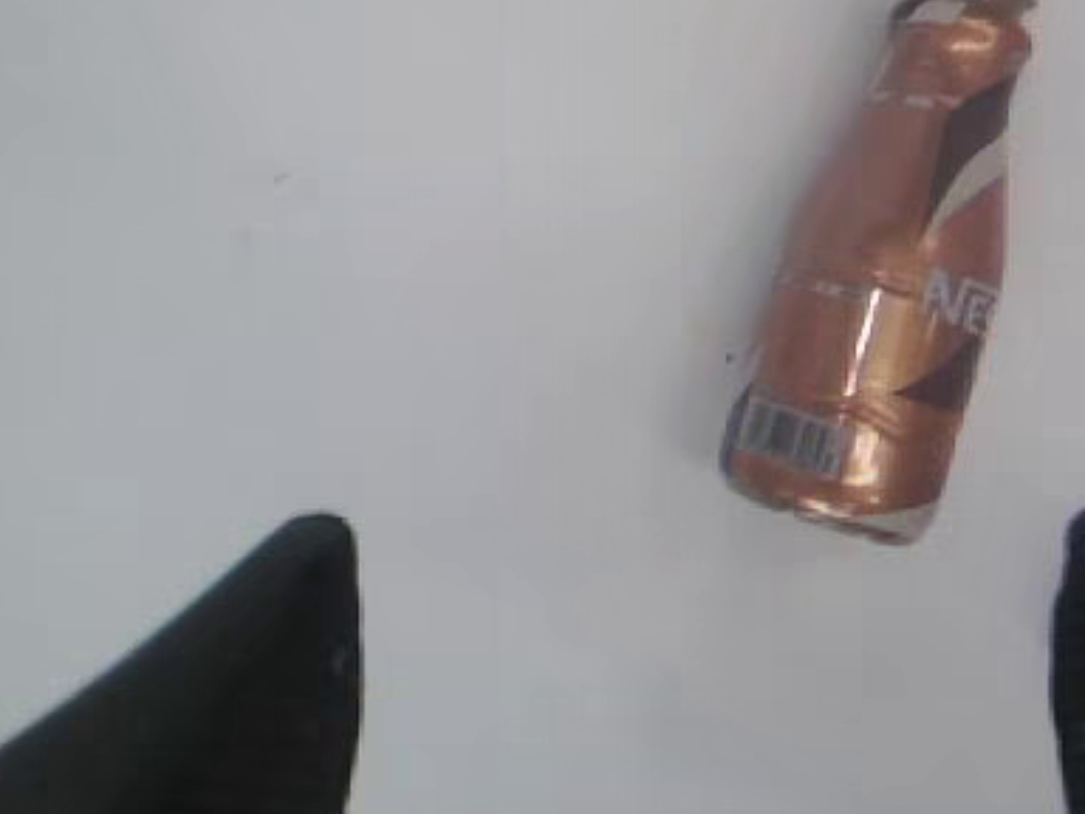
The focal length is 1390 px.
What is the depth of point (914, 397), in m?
0.336
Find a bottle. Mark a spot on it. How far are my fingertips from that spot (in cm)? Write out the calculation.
Where the fingertips would meet: at (709, 611), depth ~ 12.0 cm
Bottle: at (840, 433), depth ~ 33.4 cm
Forward = object depth - fingertip depth = 33.4 - 12.0 = 21.4 cm
Right of the fingertips ~ 3.5 cm
Down from the fingertips ~ 1.4 cm
Distance = sqrt(forward**2 + right**2 + down**2) = sqrt(21.4**2 + 3.5**2 + 1.4**2) = 21.7 cm
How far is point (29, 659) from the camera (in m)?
0.377
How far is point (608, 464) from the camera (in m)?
0.386
